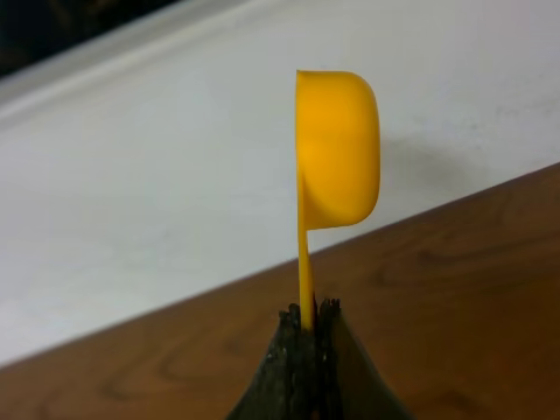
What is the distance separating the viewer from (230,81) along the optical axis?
39.2cm

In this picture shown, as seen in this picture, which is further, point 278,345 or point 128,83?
point 128,83

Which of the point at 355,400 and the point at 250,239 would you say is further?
the point at 250,239

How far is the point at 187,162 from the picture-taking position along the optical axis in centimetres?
44.9

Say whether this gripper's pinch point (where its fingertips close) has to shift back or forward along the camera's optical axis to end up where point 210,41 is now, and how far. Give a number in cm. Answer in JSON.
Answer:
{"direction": "forward", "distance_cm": 26.8}

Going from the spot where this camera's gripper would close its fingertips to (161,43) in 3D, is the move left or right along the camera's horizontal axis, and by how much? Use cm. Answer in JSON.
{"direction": "left", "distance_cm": 11.7}

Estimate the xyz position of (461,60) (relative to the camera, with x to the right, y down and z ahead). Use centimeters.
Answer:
(20.4, -16.9, 41.1)

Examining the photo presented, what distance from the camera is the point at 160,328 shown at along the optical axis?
60.5 centimetres

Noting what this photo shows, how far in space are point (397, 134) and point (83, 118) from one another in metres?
0.35

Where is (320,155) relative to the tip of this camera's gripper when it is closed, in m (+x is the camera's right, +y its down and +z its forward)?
(0.006, -0.049, 0.008)

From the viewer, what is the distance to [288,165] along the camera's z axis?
473 millimetres

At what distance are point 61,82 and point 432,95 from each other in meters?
0.40

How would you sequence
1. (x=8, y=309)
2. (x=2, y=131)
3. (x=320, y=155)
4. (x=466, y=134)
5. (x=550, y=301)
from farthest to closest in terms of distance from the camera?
(x=8, y=309)
(x=466, y=134)
(x=550, y=301)
(x=2, y=131)
(x=320, y=155)

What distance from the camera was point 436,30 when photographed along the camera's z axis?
0.39 m

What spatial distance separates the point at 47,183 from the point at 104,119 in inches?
4.34

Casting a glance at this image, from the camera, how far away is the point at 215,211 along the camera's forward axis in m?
0.51

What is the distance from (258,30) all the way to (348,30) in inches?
3.53

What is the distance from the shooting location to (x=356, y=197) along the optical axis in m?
0.10

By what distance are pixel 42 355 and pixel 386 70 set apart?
0.69 meters

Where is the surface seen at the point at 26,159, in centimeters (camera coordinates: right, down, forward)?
(-26.9, -5.4, 41.5)

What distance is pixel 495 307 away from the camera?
1.468 ft

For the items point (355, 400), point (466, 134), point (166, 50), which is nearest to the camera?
point (355, 400)

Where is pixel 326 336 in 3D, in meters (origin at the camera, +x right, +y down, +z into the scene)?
(0.010, 0.027, 0.079)

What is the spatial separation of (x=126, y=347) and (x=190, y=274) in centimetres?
15.8

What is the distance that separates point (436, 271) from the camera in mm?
505

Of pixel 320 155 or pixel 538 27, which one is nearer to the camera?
pixel 320 155

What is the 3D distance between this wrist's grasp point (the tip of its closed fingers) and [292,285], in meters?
0.48
